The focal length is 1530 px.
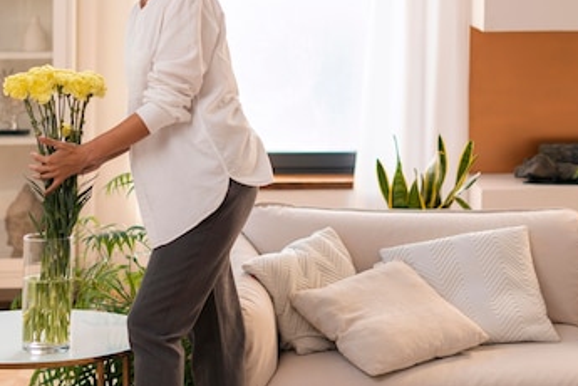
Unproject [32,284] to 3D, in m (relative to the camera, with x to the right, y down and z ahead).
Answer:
(-0.62, 0.22, 3.70)

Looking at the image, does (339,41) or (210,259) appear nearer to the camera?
(210,259)

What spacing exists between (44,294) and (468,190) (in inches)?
98.6

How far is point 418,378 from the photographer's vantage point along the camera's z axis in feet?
12.4

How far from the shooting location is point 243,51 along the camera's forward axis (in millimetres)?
6345

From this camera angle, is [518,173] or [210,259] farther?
[518,173]

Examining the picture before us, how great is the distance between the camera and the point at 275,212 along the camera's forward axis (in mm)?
4427

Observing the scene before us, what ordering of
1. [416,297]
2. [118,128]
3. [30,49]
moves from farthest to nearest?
1. [30,49]
2. [416,297]
3. [118,128]

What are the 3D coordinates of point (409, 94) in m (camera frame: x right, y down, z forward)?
(0.48, -0.39, 6.05)

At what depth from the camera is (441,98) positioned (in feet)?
19.9

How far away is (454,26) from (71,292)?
8.95ft

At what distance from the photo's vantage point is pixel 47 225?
3.68 metres

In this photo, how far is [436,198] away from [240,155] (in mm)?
1658

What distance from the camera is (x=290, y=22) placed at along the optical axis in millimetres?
6365

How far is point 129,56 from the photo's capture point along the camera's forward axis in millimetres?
3547

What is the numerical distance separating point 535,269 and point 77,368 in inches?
51.3

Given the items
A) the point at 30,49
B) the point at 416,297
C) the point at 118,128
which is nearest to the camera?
the point at 118,128

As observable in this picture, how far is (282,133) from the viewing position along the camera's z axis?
641 cm

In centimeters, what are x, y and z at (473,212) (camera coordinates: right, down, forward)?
(54, 6, 448)

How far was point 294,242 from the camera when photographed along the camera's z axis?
4308 mm

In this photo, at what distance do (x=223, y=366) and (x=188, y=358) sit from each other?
38 cm

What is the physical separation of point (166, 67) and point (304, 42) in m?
2.99

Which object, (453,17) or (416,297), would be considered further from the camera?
(453,17)
